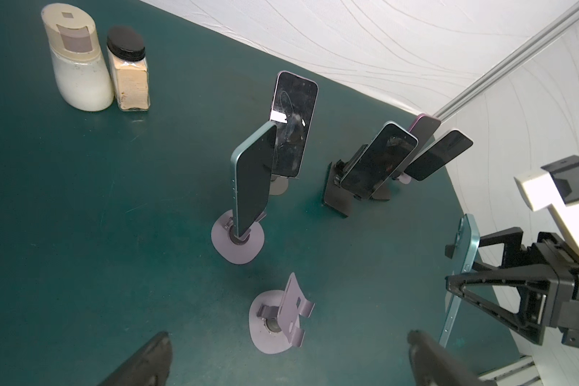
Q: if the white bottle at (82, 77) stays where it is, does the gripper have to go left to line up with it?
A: yep
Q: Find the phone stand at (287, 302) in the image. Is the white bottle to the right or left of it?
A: left
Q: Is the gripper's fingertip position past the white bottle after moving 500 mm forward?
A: yep
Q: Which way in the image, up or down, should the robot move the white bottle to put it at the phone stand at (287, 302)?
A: down
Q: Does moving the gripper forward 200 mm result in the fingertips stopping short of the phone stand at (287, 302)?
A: nope
